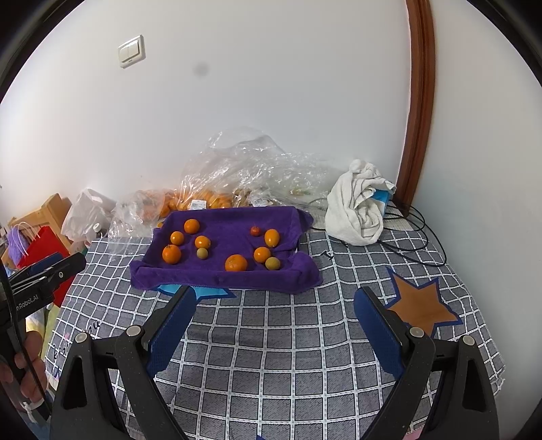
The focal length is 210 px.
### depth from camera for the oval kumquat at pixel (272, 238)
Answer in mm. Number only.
432

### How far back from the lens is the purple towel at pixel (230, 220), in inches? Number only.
20.2

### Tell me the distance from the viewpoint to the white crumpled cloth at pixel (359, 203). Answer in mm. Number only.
432

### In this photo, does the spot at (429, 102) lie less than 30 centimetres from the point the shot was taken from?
no

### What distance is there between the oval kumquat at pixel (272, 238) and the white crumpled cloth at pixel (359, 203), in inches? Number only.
8.1

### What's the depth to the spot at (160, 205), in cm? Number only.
53.7

